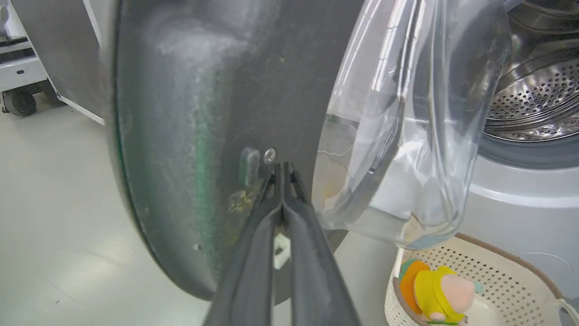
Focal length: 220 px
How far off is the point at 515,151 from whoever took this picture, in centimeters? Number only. 40.9
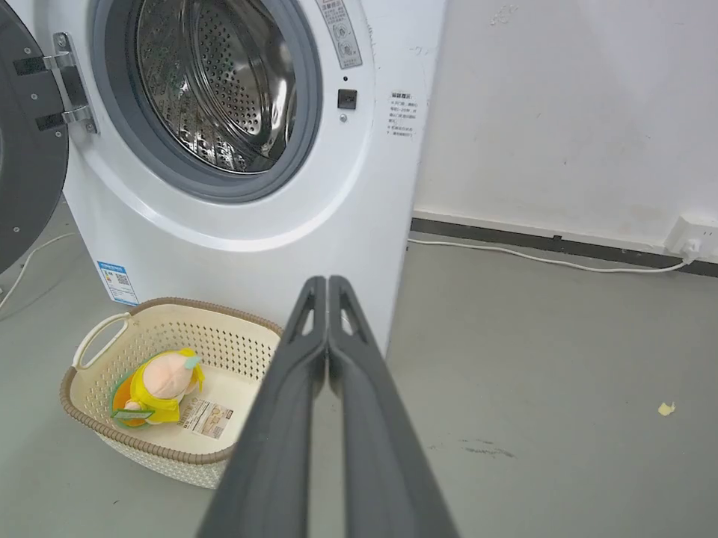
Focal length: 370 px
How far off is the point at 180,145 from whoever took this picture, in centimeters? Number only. 59.3
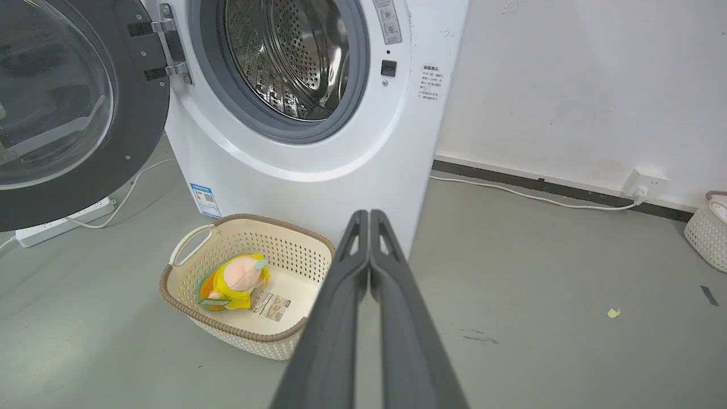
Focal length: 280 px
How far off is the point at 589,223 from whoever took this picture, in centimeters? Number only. 88.0
